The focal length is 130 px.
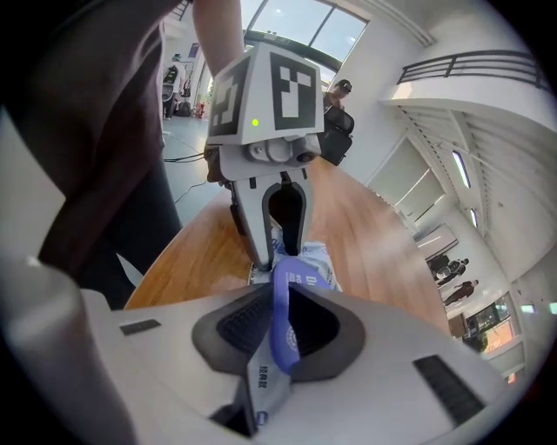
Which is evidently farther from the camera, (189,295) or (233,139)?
(189,295)

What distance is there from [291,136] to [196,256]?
155mm

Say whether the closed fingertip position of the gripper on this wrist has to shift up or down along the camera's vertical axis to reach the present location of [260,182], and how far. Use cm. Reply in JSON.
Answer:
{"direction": "up", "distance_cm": 8.7}

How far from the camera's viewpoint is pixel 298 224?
168 mm

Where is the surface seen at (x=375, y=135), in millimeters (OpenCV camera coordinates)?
(2538, -2225, 2648)

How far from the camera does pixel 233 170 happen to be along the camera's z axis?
0.098m

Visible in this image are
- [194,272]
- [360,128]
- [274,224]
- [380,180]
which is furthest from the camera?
[380,180]

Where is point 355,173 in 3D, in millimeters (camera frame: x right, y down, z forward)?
(2244, -1356, 3437)

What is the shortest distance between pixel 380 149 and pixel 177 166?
4.499 metres

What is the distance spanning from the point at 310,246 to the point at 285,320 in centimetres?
10.8

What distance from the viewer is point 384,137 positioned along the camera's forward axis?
261.4 cm

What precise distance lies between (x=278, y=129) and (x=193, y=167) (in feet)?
5.970

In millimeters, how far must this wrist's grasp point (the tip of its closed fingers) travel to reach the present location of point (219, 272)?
62

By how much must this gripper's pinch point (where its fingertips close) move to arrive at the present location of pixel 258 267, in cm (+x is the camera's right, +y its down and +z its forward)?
(-1.5, -0.1, 3.2)

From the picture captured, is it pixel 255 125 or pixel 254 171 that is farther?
pixel 254 171

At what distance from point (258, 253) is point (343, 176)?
72.6cm

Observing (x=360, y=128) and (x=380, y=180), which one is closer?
(x=360, y=128)

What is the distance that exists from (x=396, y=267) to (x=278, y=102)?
465 mm

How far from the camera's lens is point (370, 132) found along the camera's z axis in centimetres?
265.0

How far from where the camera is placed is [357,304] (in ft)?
0.200

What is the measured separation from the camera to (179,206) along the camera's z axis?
1.018 m

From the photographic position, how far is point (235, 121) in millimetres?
69

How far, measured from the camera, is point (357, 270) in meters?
0.221

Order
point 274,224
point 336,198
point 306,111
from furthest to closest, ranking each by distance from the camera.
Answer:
point 336,198 > point 274,224 > point 306,111

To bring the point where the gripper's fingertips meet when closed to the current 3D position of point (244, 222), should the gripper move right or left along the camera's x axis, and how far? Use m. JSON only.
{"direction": "left", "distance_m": 0.025}

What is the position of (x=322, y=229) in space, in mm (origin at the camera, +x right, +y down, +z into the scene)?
(89, 20, 261)

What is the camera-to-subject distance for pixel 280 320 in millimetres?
111
